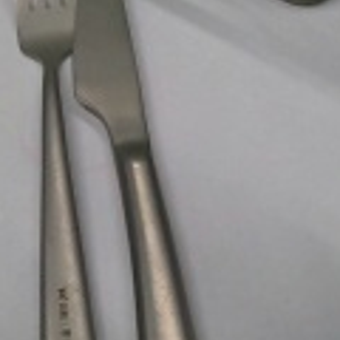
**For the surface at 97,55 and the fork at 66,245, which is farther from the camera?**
The surface at 97,55.

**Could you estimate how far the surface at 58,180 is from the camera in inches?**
6.8 inches.

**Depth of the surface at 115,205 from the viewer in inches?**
6.6 inches.

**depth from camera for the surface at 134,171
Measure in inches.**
6.7 inches.

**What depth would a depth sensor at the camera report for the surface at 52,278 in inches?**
6.0 inches.

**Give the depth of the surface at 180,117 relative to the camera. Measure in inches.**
7.4 inches.

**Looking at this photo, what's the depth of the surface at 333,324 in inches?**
5.6 inches.

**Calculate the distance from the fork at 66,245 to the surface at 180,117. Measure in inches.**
2.2 inches.

